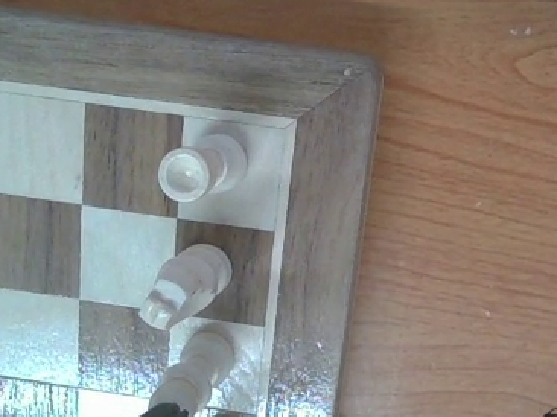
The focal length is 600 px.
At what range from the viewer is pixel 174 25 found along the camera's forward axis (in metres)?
0.200

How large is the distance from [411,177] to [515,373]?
0.257ft

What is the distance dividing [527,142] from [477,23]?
0.133 ft

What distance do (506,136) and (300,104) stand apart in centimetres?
6.8

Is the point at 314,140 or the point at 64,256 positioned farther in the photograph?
the point at 64,256

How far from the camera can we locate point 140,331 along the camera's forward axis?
0.194 m

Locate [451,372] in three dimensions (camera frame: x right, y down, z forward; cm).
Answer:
(6.1, 5.8, 20.2)

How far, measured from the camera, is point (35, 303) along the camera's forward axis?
0.654 feet

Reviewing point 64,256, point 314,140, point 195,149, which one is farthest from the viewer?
point 64,256

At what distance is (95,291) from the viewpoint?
0.195 meters

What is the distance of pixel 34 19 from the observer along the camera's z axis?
0.600 ft

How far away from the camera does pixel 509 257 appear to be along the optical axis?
191 mm

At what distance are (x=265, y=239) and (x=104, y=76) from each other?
0.217 feet

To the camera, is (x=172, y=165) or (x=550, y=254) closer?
(x=172, y=165)

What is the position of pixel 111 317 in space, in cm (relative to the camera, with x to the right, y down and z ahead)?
(-5.2, 3.5, 19.5)

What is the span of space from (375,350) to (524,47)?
0.368 feet

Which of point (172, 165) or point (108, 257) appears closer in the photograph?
point (172, 165)

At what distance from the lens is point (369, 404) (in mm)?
210

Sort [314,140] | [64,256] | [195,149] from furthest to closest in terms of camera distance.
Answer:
1. [64,256]
2. [314,140]
3. [195,149]

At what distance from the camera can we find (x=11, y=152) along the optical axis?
0.191m

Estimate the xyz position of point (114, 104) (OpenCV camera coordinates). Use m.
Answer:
(-0.047, -0.030, 0.182)

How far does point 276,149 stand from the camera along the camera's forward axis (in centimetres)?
17.5

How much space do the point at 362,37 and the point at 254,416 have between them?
12.6 centimetres
